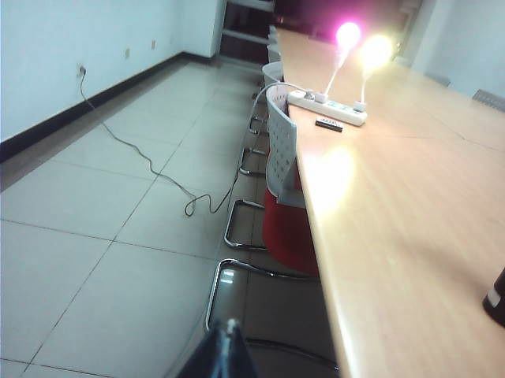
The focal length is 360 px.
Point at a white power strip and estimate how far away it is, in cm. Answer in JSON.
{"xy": [337, 110], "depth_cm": 120.4}
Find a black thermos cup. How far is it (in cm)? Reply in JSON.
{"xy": [493, 302], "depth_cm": 44.2}
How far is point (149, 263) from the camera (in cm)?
150.5
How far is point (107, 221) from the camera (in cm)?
170.3
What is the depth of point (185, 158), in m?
2.467
